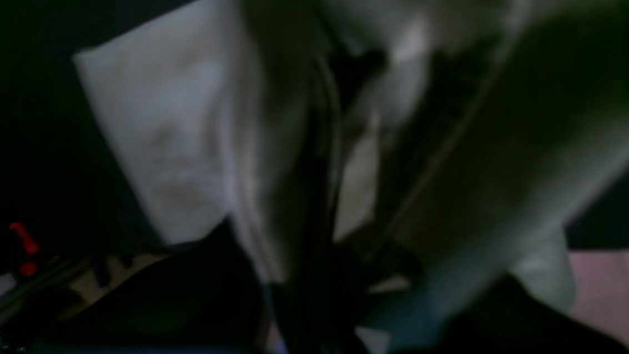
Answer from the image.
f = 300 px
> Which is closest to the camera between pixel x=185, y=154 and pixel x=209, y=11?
pixel x=209, y=11
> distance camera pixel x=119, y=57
approximately 238mm
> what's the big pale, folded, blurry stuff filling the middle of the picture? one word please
fabric
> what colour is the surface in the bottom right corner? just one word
pink
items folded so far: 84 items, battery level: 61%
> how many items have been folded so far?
84 items have been folded so far.
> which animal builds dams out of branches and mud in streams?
beavers build dams out of branches and mud.
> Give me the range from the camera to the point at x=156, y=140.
approximately 261mm
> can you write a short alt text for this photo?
a dark, blurry close-up of crumpled greyish fabric with a pink surface showing in the bottom right corner.
